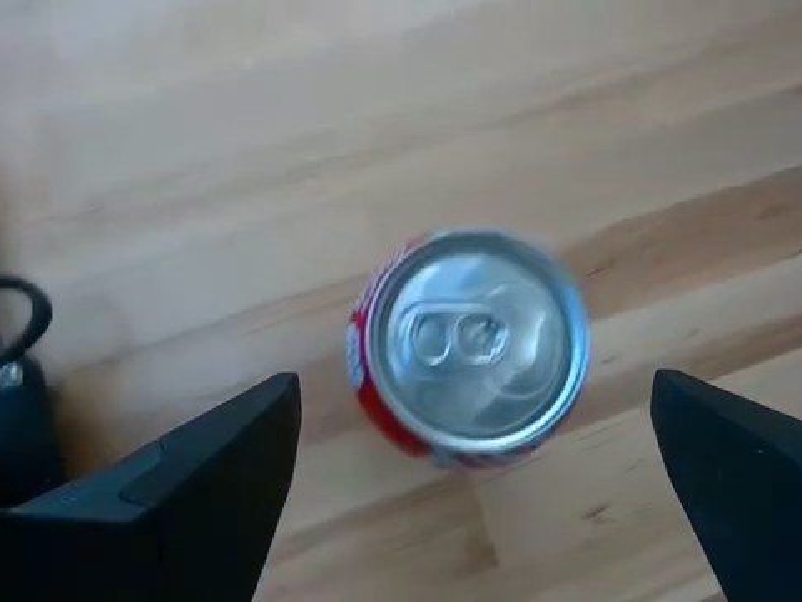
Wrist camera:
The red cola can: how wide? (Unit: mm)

61 mm

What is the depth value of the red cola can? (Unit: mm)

135 mm

